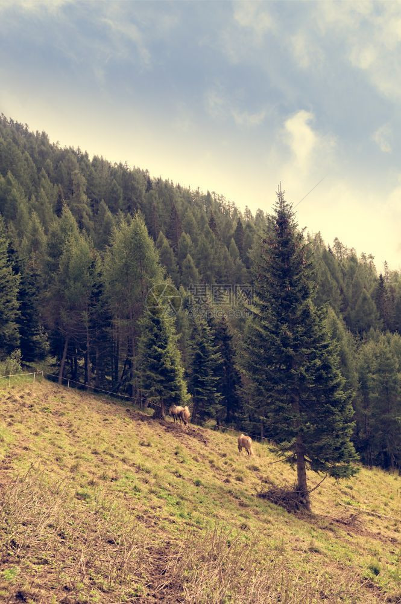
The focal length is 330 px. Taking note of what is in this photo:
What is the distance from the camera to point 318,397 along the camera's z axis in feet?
59.2

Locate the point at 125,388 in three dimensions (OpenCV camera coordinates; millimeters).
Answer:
(-9325, 10630, 41250)

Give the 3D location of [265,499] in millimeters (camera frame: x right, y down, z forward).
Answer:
(3278, 10001, 16938)

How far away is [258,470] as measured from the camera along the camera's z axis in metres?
21.9

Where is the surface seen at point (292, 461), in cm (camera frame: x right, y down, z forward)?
(500, 867, 1820)

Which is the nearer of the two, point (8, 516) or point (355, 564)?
point (8, 516)

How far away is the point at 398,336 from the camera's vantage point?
62.2m

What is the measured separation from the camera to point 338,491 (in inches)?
872

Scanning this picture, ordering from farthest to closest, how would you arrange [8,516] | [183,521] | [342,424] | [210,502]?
[342,424], [210,502], [183,521], [8,516]

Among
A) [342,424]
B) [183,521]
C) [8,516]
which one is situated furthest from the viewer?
[342,424]

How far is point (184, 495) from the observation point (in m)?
14.0

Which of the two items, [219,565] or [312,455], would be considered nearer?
[219,565]

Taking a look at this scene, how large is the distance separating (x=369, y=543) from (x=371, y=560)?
8.11 feet

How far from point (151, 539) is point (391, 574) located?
8.44 meters

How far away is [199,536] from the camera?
1005 centimetres

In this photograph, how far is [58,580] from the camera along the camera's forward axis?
6516 mm

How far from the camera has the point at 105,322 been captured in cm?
3856

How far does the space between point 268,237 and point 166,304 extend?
14.9 meters

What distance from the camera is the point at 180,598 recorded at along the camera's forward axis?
695cm

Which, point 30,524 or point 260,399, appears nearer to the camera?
point 30,524

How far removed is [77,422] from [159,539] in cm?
1375

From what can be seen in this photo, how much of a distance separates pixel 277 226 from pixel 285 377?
28.8ft

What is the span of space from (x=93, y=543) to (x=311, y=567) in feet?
22.5
